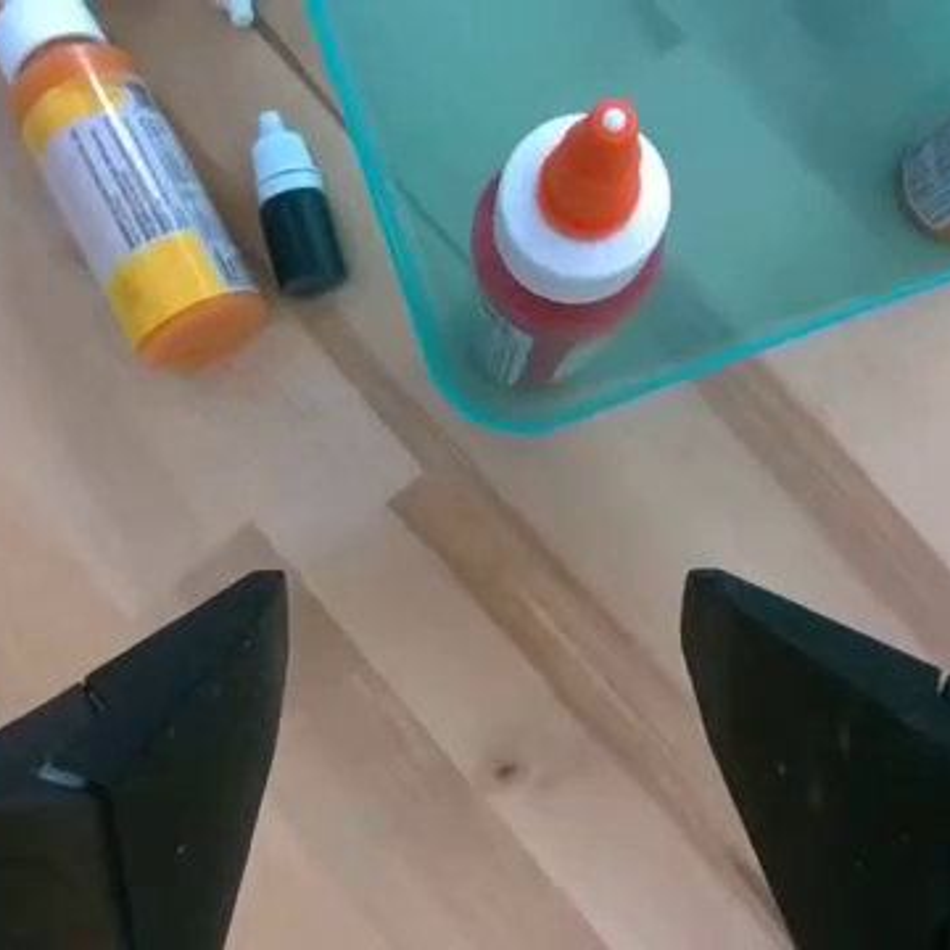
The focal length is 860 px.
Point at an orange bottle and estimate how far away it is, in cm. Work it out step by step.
Pixel: (159, 252)
Edge pixels: (58, 208), (177, 146)
Size in the image = √((177 - 58)² + (208 - 146)²) = 134 px
True size ≈ 3.3 cm
Distance from the camera = focal length · true size / size in the image = 860 · 3.3 / 134 = 21.2 cm
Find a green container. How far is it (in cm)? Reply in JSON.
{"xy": [787, 91], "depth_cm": 23.1}
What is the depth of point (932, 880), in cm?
6.7
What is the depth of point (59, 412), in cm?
23.5
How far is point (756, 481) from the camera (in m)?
0.23
